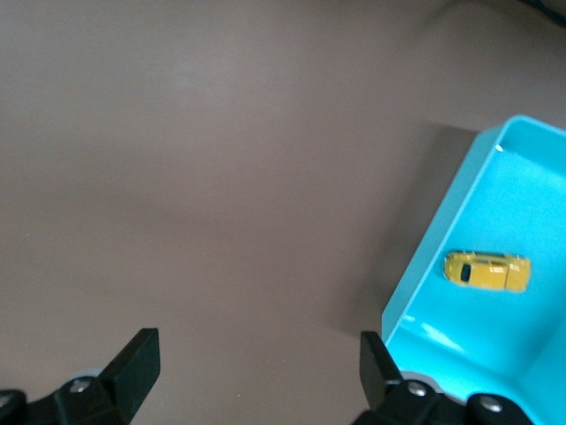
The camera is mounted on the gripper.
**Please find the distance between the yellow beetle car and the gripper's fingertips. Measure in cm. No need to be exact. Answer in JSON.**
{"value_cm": 40}

